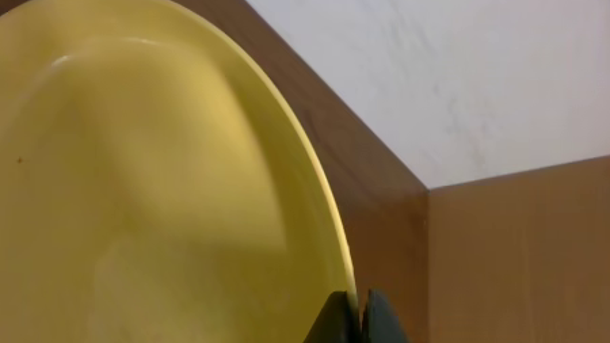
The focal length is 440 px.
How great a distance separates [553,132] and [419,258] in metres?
0.288

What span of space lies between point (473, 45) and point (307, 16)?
0.201 meters

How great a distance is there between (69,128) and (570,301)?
665 mm

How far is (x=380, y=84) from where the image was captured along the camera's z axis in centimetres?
58.8

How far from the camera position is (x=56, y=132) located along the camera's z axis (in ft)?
0.455

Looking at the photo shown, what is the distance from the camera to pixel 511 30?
1.575ft

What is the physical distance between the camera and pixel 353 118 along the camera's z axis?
645 mm

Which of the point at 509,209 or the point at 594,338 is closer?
the point at 594,338

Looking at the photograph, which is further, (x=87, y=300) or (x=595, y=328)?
(x=595, y=328)

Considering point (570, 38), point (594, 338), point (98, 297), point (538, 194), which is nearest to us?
point (98, 297)

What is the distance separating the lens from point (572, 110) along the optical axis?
1.875ft

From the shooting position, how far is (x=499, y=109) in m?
0.591

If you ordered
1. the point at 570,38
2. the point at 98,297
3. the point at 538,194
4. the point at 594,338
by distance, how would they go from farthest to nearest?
1. the point at 538,194
2. the point at 594,338
3. the point at 570,38
4. the point at 98,297

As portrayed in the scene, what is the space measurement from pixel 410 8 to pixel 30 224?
43.9 centimetres

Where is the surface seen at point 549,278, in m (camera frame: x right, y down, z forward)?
(0.363, 0.159, 0.616)

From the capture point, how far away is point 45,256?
0.143 meters

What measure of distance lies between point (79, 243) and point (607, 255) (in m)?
0.676

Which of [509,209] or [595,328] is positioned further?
[509,209]

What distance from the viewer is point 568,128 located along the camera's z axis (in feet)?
1.975

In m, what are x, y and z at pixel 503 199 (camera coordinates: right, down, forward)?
(0.333, 0.048, 0.705)

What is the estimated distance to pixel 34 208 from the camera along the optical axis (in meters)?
0.143

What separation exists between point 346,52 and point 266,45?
0.330ft

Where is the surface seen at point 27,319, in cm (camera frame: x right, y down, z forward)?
(-8.5, 4.6, 14.6)
